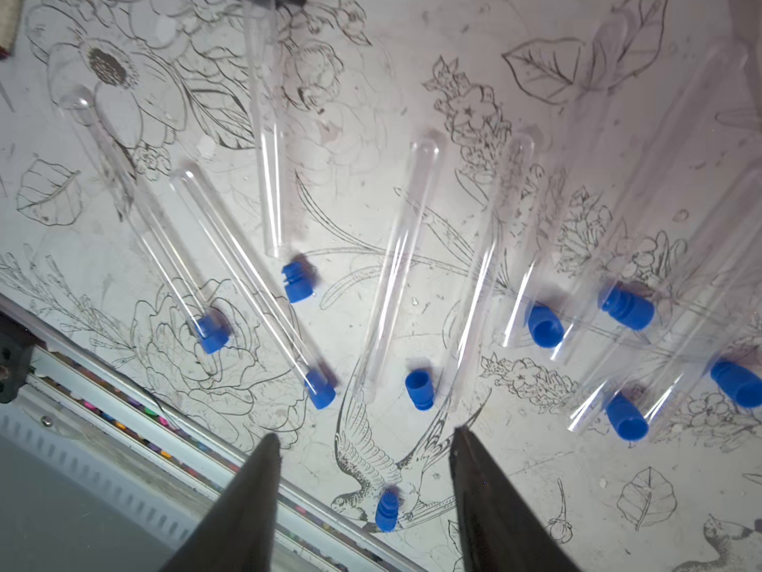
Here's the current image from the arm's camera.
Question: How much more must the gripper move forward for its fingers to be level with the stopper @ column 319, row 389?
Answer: 4.0 in.

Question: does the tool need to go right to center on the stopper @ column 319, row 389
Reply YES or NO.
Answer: NO.

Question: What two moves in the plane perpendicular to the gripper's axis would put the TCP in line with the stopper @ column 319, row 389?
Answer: 1.3 in left, 3.2 in down.

